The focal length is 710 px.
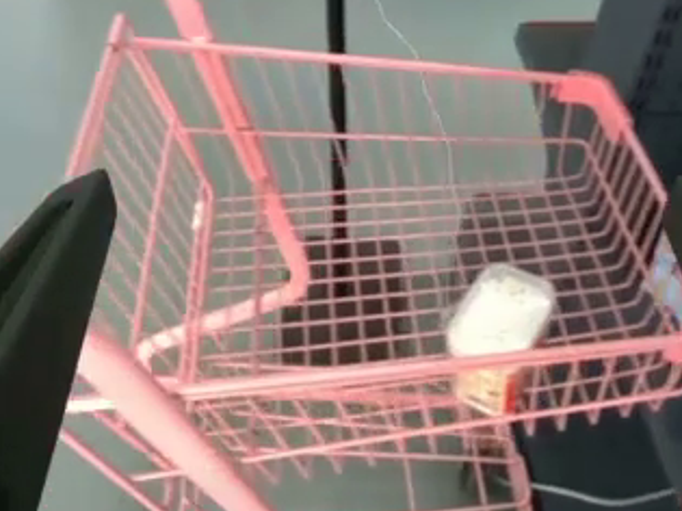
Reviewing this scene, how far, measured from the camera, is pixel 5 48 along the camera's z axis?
1808 millimetres

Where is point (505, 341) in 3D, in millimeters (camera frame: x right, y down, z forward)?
(121, 63, 526)

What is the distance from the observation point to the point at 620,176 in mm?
681

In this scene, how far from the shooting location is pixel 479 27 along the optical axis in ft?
6.325

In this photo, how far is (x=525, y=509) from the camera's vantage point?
1.005 meters

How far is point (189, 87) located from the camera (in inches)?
67.97

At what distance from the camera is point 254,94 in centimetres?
172.2

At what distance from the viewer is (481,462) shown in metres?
1.067

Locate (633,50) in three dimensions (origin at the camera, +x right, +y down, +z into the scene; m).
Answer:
(0.272, -0.190, 0.656)

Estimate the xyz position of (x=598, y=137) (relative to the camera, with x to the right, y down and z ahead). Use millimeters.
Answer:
(249, -114, 685)

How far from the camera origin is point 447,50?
185.2 cm

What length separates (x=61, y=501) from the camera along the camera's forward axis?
111.2cm
